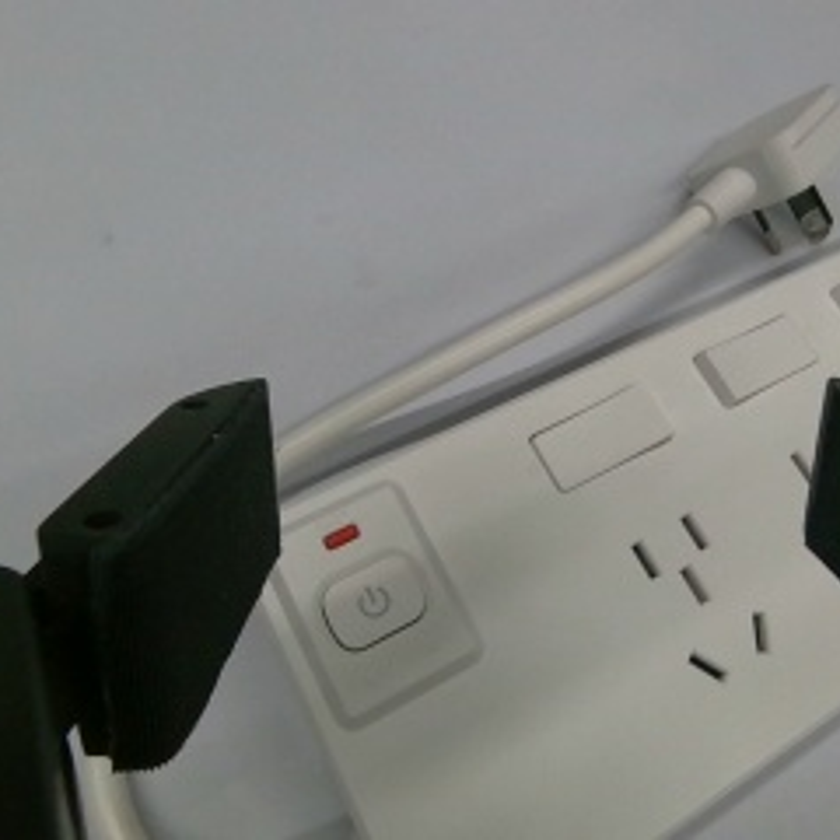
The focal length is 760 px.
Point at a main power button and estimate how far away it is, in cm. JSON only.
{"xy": [376, 596], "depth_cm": 14.0}
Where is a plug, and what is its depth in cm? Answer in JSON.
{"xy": [785, 148], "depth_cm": 18.9}
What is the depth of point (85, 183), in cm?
19.4
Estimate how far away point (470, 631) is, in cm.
14.2
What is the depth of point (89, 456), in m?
0.168
